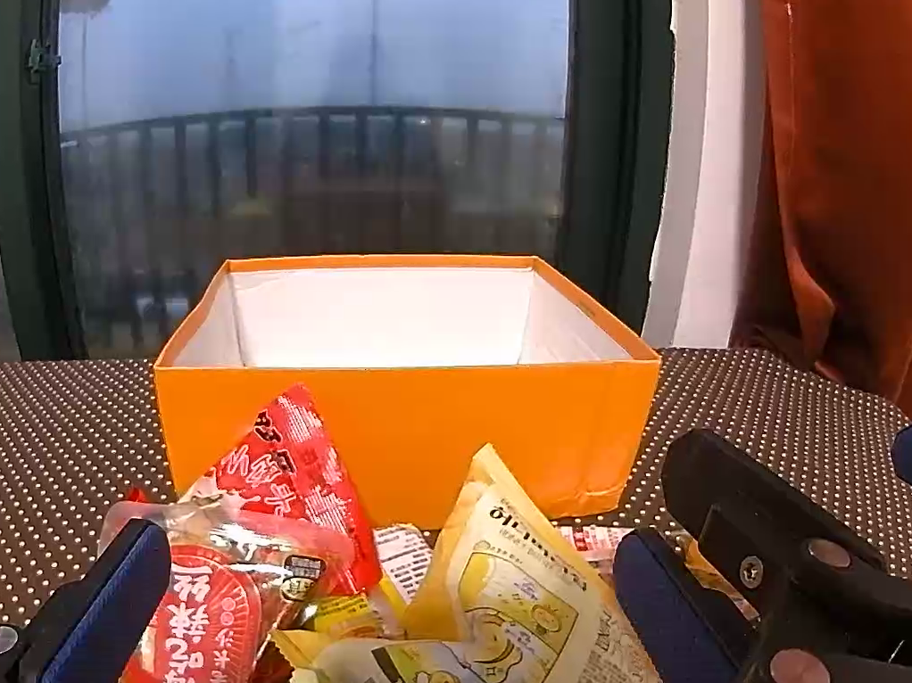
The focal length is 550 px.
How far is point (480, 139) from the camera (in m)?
0.67
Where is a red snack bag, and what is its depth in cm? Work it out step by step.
Position in the image: (285, 466)
Edge pixels: (242, 437), (378, 560)
Size in pixels = sqrt((378 - 242)^2 + (560 - 437)^2) = 183 px
True size ≈ 8.2 cm
Depth = focal length * true size / size in pixels = 550 * 8.2 / 183 = 24.6 cm
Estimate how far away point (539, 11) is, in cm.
59.0
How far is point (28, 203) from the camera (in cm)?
57.6
